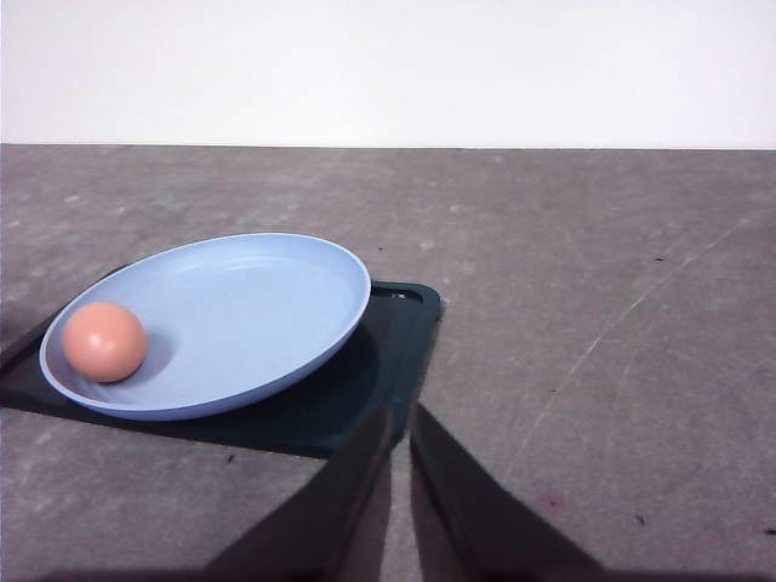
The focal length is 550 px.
so where's the egg relative to the camera? x, y, z please, in inches, axes x forward, y right, z down.
Answer: (12.1, -6.5, 1.0)
